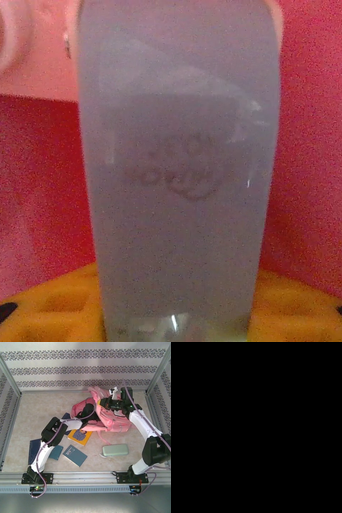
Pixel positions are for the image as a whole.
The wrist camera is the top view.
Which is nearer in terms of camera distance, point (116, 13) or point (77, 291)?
point (116, 13)

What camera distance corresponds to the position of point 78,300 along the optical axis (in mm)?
69

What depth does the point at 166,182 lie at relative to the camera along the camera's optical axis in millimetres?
51

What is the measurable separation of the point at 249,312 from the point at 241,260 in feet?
0.046

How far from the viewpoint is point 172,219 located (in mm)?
53

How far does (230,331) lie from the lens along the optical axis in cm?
6.1

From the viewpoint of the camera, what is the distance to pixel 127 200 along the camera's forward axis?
2.00 inches

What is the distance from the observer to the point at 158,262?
5.6 centimetres

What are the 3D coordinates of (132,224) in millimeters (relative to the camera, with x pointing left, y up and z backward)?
(7, -10, -52)

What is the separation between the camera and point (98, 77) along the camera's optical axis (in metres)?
0.046

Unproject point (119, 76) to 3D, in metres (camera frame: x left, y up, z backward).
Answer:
(0.008, 0.016, -0.046)

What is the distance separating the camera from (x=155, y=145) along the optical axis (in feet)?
0.160

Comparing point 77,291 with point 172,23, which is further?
point 77,291

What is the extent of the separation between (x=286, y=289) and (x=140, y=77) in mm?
62

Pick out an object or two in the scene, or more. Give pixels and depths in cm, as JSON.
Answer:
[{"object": "grey book", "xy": [179, 178], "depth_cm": 5.1}]

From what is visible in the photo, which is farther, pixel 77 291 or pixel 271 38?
pixel 77 291
